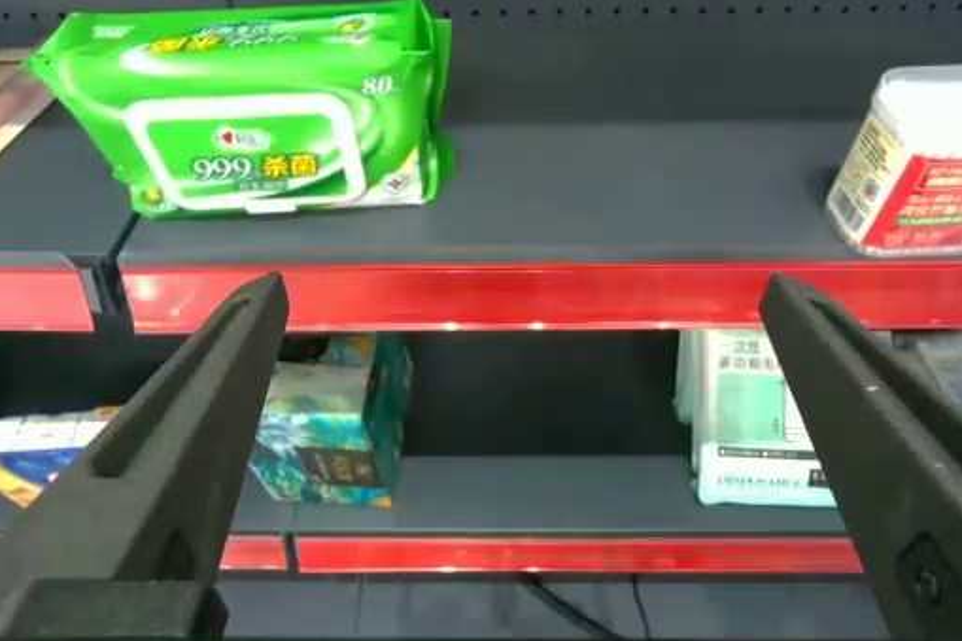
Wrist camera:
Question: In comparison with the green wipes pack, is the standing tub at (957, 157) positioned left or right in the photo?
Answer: right

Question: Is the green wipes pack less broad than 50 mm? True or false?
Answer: false

